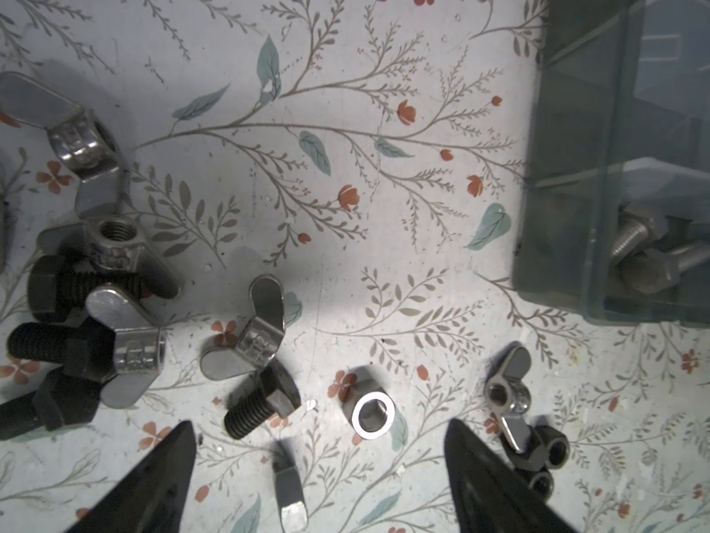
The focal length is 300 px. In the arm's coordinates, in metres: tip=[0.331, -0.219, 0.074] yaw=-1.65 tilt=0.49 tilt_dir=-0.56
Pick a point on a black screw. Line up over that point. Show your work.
Black screw: at (262, 405)
Where the gripper would land: (291, 377)
Offset right in the picture ≈ -0.014 m
Offset up in the picture ≈ -0.009 m
Picture right, in the arm's axes = (cos(yaw), sin(yaw)) = (cos(-1.65), sin(-1.65)) = (-0.079, -0.997)
Picture up, in the arm's axes = (-sin(yaw), cos(yaw)) = (0.997, -0.079)
Move = offset right × picture right + offset up × picture up = -0.014 × (-0.079, -0.997) + (-0.009) × (0.997, -0.079) = (-0.008, 0.015) m
Goal = tip + move = (0.331, -0.219) + (-0.008, 0.015) = (0.323, -0.204) m
Distance to move = √((-0.008)² + 0.015²) = 0.017 m
Lined up before moving (within 0.02 m)? 0.017 < 0.02, so yes
